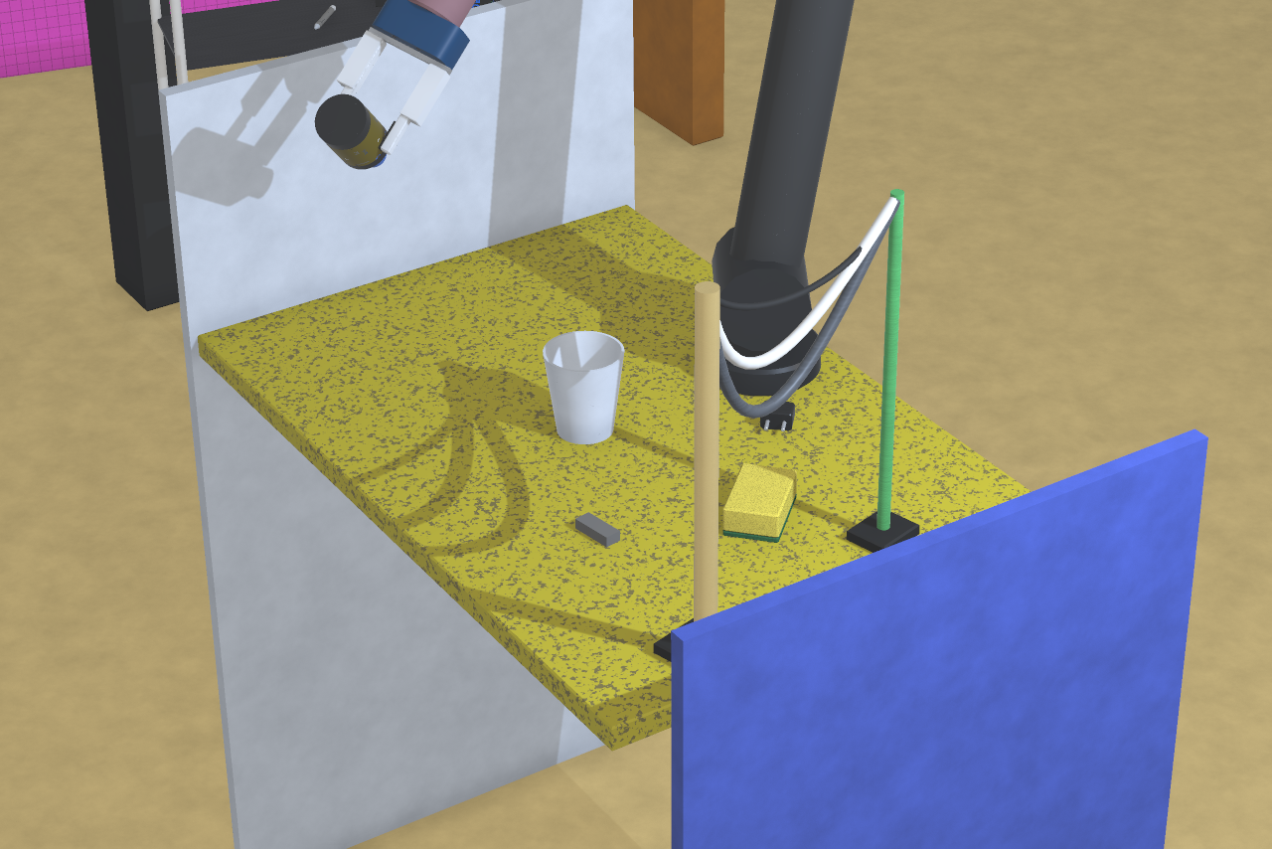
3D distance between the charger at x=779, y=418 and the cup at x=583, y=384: 0.23 metres
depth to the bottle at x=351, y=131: 3.28 metres
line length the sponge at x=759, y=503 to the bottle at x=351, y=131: 0.61 metres
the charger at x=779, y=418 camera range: 3.38 metres
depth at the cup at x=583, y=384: 3.31 metres
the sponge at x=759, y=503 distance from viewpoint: 3.20 metres
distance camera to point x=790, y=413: 3.38 metres
